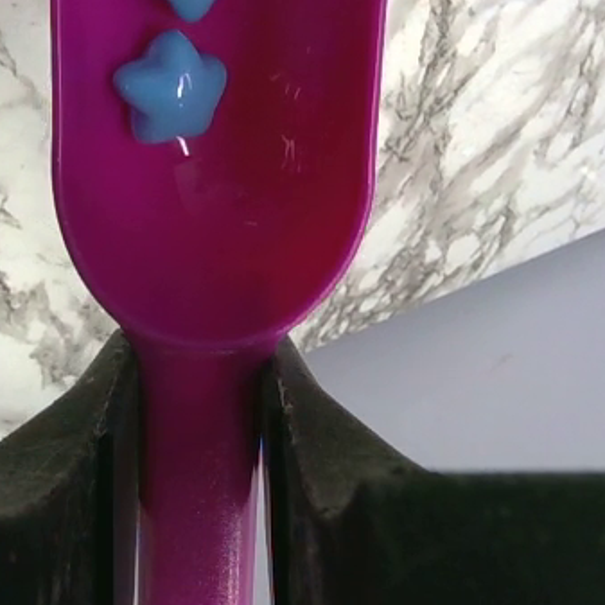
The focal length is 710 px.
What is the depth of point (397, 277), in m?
0.628
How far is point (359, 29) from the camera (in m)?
0.121
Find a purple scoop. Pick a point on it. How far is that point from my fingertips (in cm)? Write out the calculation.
Where the fingertips would meet: at (213, 338), depth ≈ 14.9 cm
Purple scoop: at (219, 153), depth ≈ 13.6 cm
Forward = object depth - fingertip depth = 13.6 - 14.9 = -1.3 cm
Right of the fingertips ≈ 0.2 cm
Down from the fingertips ≈ -3.7 cm
Distance = √(forward² + right² + down²) = √((-1.3)² + 0.2² + (-3.7)²) = 3.9 cm
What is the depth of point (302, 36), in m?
0.128
